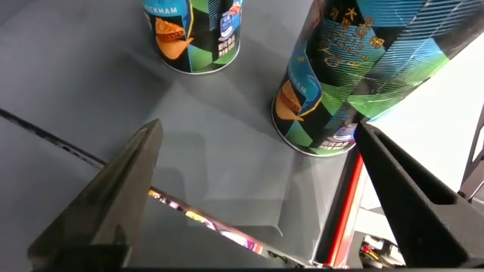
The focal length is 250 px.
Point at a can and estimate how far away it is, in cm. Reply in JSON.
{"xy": [193, 25], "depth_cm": 15.5}
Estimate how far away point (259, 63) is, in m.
0.20
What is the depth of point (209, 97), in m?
0.18
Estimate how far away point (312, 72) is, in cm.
12.1
